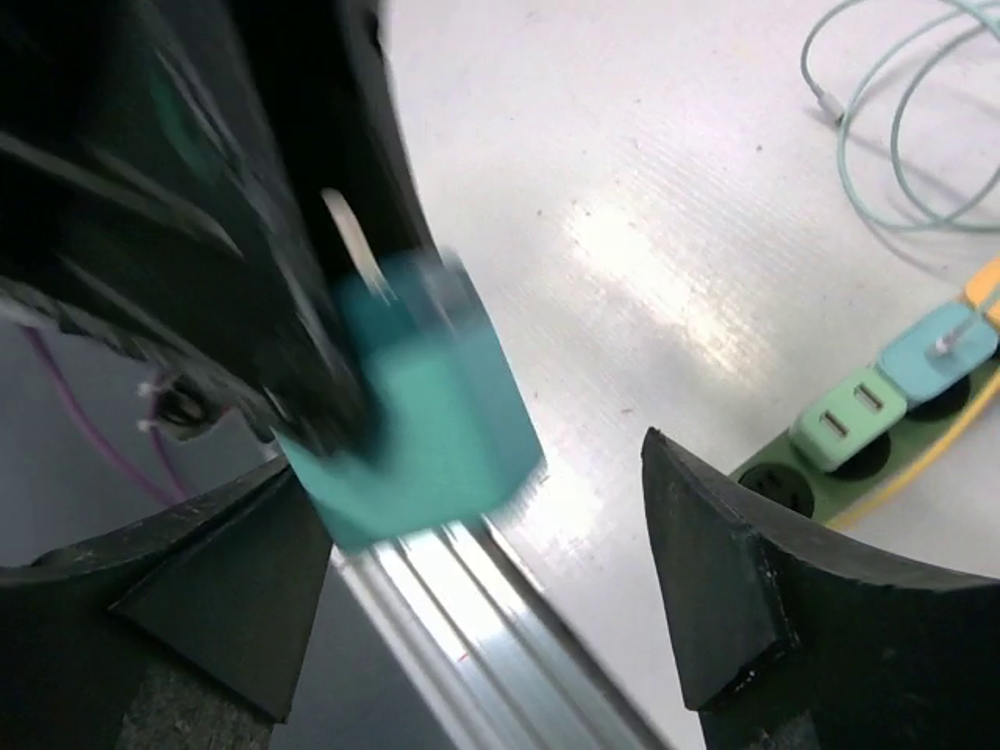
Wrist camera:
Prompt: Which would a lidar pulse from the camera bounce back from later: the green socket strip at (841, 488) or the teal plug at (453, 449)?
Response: The green socket strip.

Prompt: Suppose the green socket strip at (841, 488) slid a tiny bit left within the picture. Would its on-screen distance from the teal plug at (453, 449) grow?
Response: No.

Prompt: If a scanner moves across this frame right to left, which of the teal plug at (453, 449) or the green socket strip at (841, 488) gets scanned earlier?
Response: The green socket strip.

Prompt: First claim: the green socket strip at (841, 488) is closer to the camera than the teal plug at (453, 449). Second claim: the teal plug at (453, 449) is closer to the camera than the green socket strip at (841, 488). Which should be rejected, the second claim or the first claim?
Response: The first claim.

